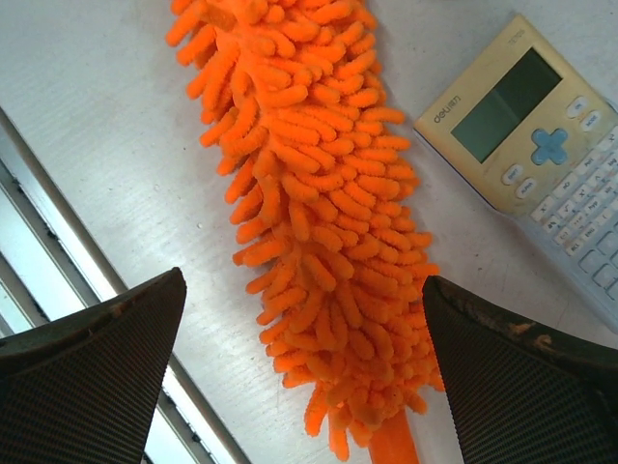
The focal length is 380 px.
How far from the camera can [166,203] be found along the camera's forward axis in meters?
0.205

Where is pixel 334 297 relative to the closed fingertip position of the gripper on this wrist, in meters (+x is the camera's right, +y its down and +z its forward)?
(0.014, 0.011, 0.026)

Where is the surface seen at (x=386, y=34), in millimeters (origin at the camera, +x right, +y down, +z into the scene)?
(42, -107, 202)

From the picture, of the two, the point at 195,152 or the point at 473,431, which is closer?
the point at 473,431

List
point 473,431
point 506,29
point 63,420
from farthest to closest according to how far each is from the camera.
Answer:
point 506,29
point 473,431
point 63,420

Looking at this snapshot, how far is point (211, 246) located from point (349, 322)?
0.085m

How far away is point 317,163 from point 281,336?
3.26 inches

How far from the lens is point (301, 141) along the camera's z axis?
0.169 metres

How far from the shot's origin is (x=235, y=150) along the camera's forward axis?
6.59 inches

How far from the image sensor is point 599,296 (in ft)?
0.648

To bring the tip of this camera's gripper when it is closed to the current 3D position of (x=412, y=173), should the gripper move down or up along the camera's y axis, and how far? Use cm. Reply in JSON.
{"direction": "up", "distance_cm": 4.8}

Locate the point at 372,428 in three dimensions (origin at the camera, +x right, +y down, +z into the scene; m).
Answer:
(0.030, 0.089, 0.176)

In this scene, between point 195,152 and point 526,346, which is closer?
point 526,346

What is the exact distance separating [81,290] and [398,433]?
0.185 meters

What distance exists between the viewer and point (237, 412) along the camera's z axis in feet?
0.700

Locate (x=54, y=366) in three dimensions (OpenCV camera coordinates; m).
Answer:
(-0.050, 0.026, 0.075)

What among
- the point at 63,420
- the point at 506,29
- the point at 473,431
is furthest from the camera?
the point at 506,29

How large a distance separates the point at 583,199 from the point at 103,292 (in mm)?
258

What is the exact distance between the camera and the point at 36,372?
0.070 metres

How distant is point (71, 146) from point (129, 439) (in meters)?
0.161

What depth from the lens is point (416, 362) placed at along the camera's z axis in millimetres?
178

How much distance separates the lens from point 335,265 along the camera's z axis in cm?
16.9

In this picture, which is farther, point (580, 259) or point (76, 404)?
point (580, 259)

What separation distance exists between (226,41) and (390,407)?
0.185m

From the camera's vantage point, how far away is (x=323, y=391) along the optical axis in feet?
0.598

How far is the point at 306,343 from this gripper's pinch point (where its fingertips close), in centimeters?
3.9

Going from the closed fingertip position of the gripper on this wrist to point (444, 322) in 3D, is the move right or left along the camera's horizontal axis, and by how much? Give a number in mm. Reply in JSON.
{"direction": "right", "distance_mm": 48}
